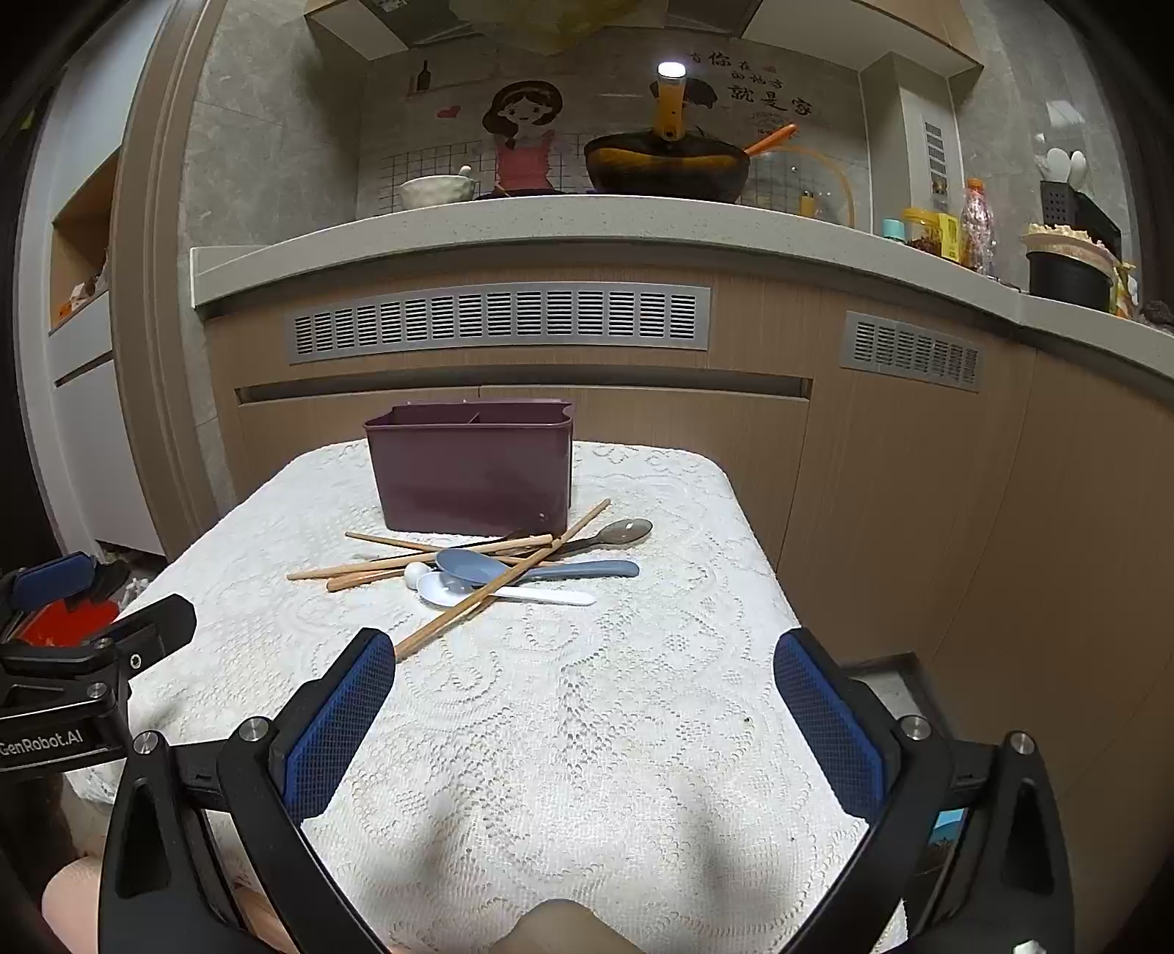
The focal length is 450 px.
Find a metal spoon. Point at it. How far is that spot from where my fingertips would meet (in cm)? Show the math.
Where the fingertips would meet: pixel (588, 622), depth ≈ 12.9 cm
Metal spoon: pixel (625, 531), depth ≈ 39.5 cm
Forward = object depth - fingertip depth = 39.5 - 12.9 = 26.6 cm
Right of the fingertips ≈ 3.4 cm
Down from the fingertips ≈ -0.7 cm
Total distance = sqrt(forward^2 + right^2 + down^2) = sqrt(26.6^2 + 3.4^2 + (-0.7)^2) = 26.8 cm
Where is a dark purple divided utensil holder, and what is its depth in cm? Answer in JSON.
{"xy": [478, 468], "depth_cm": 37.8}
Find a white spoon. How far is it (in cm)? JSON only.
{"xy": [438, 588], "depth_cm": 32.8}
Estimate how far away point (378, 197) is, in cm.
90.5
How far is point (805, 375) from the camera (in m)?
0.530
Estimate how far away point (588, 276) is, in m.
0.498
